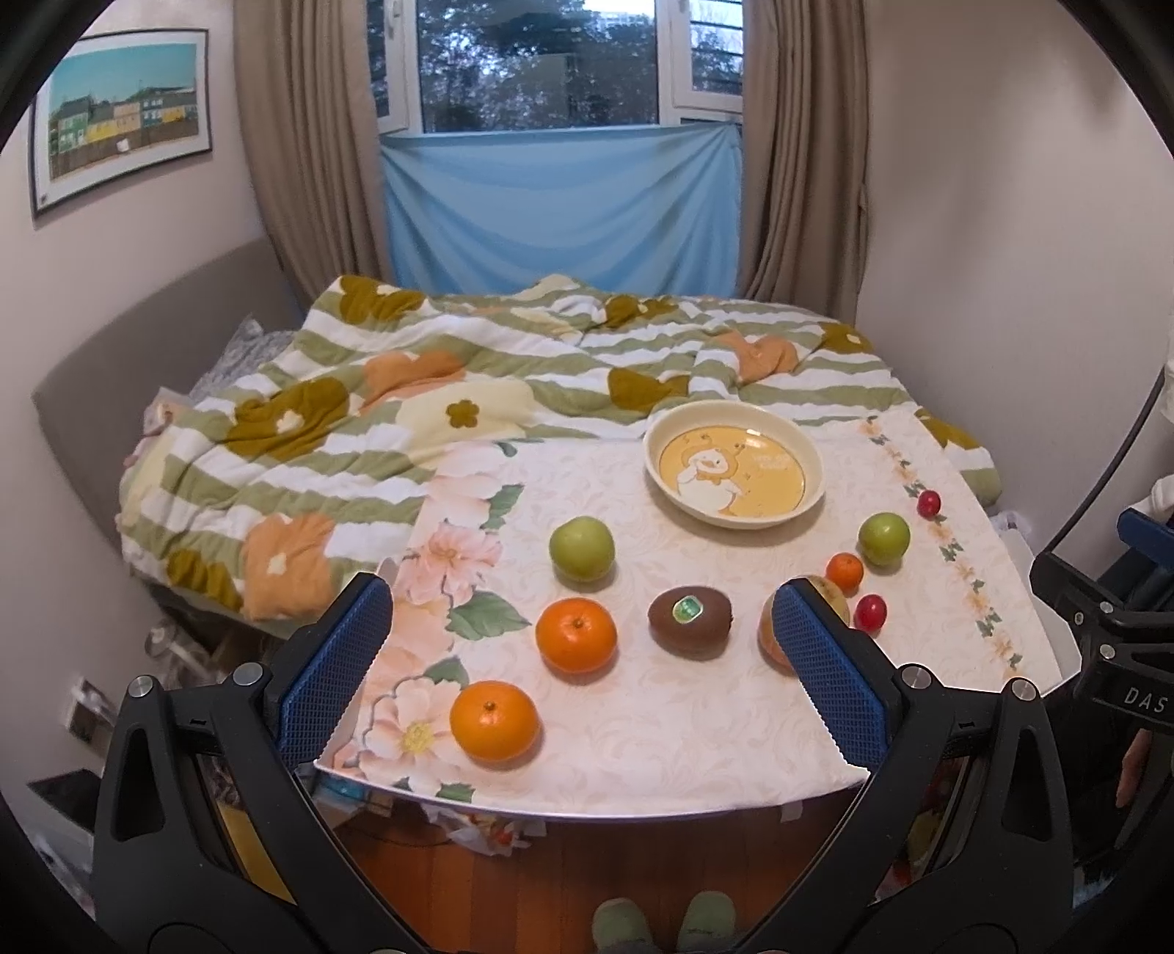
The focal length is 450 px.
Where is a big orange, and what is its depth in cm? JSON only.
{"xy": [572, 630], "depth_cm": 29.8}
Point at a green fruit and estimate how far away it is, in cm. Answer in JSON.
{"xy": [580, 544], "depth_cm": 35.9}
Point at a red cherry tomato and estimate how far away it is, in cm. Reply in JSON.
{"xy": [870, 614], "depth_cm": 30.3}
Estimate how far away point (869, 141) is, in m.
1.035
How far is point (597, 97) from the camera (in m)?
1.227
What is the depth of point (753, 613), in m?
0.343
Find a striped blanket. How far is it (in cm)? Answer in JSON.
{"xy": [299, 478], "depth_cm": 77.7}
